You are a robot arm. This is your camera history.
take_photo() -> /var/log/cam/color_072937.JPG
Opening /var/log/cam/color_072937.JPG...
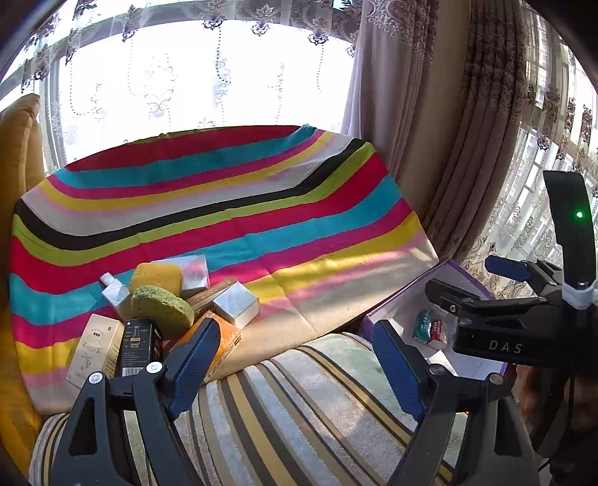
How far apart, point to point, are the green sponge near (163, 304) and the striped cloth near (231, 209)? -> roughly 0.314 meters
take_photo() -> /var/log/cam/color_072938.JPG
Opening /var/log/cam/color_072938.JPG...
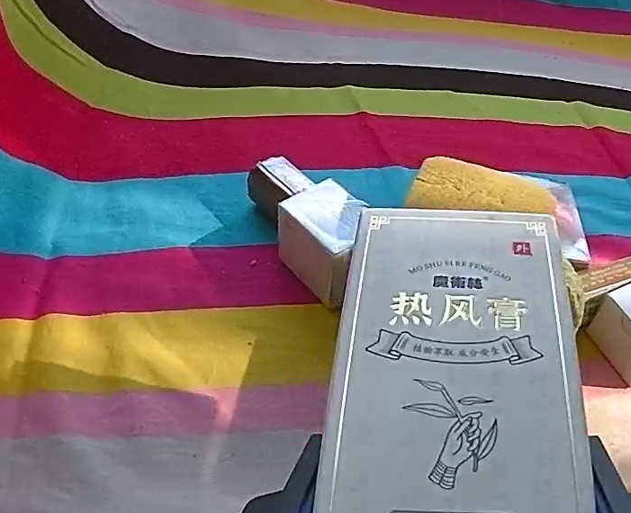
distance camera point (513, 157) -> roughly 0.366 meters
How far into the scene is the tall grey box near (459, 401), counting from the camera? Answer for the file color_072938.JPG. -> roughly 0.100 meters
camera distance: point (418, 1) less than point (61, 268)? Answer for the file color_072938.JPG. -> no
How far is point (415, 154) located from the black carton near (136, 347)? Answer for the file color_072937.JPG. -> roughly 0.948 meters
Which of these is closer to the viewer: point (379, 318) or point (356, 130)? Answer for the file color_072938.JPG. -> point (379, 318)
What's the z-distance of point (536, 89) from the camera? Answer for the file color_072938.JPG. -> roughly 0.444 meters
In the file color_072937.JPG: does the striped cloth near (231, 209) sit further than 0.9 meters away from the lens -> no
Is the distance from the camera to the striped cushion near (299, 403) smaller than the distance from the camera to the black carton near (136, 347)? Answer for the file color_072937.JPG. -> yes
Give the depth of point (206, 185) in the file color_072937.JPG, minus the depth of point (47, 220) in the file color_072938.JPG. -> 0.260 meters
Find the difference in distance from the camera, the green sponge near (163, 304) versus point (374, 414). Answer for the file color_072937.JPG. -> roughly 0.068 meters
